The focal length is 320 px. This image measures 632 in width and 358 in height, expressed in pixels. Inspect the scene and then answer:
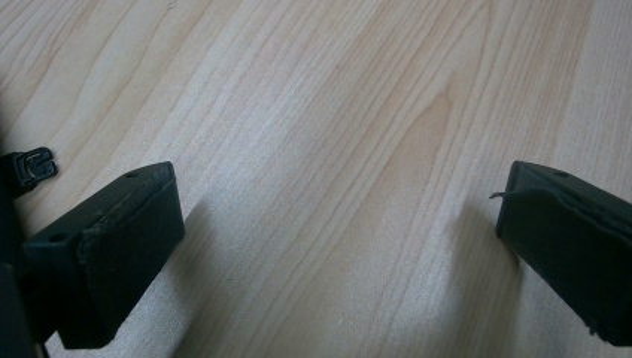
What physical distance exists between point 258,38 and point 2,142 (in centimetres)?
9.3

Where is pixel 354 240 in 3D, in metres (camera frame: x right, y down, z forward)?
(0.011, 0.018, 0.094)

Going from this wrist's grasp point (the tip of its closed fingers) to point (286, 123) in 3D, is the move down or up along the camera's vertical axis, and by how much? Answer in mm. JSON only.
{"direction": "up", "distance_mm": 21}

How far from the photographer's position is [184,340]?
84 mm

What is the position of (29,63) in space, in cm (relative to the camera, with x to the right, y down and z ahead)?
(-10.6, -4.3, 11.9)

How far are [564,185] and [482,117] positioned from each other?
49 millimetres

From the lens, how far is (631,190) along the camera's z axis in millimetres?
101

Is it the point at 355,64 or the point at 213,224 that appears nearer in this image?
the point at 213,224

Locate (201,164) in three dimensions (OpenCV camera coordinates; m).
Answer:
(-0.036, -0.005, 0.103)

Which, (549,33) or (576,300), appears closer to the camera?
(576,300)

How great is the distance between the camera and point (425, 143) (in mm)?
106

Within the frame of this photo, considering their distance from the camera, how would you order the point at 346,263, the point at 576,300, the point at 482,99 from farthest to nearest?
the point at 482,99
the point at 346,263
the point at 576,300

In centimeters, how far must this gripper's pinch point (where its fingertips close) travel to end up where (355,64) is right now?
4.5

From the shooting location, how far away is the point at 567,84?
11.6 cm

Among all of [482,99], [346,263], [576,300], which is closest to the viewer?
[576,300]

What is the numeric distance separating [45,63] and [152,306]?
0.331ft

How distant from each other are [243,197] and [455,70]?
8.8cm

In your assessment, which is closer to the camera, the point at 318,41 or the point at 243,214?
the point at 243,214

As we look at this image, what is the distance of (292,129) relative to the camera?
0.108 metres

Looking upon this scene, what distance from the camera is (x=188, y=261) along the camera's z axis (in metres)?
0.091

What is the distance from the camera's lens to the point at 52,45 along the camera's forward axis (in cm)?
12.2

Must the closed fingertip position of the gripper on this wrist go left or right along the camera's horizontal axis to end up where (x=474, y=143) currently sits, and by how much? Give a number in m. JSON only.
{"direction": "right", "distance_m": 0.043}

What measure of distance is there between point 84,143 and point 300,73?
76mm

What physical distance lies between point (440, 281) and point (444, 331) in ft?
0.042

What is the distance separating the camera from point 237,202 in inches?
3.87

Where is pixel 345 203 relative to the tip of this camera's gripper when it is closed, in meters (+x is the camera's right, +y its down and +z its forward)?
(-0.001, 0.005, -0.013)

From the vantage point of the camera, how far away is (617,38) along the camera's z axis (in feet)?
0.411
